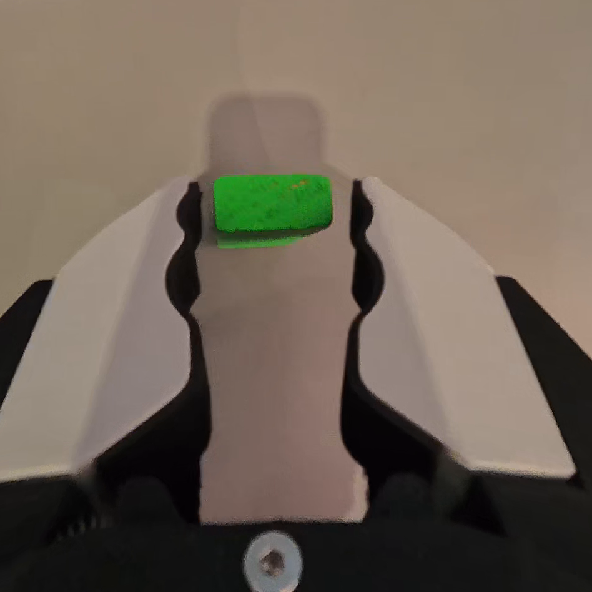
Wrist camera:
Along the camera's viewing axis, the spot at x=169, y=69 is 20 cm out.
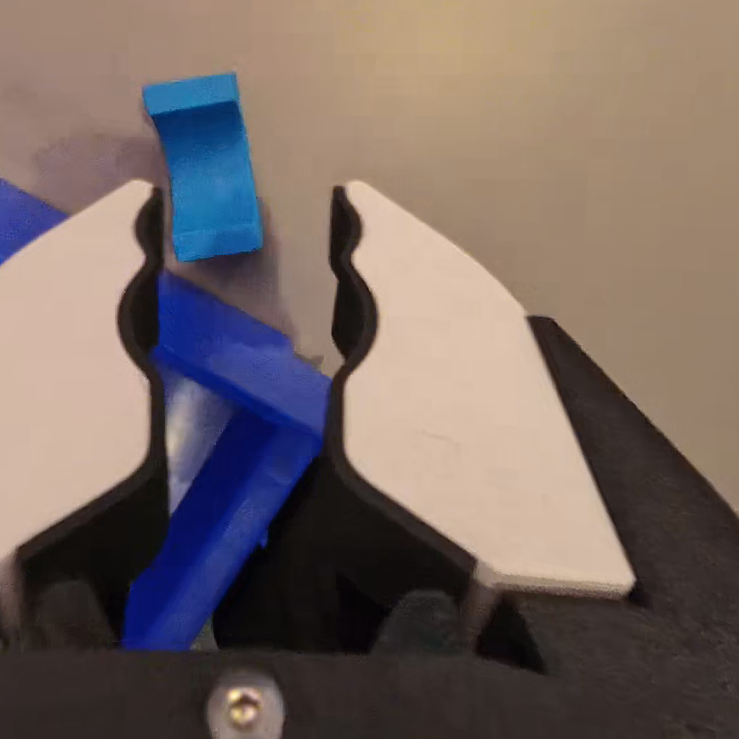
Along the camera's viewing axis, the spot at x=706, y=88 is 26 cm out.
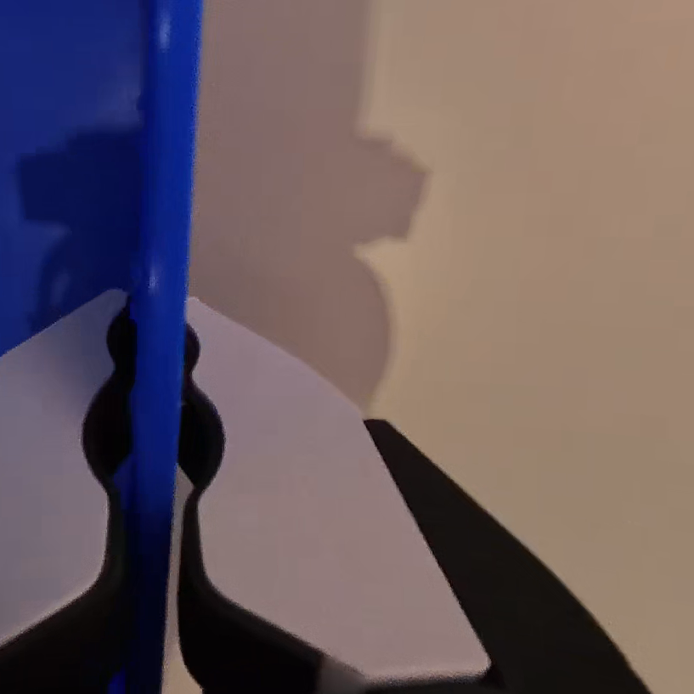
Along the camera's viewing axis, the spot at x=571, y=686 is 7 cm out.
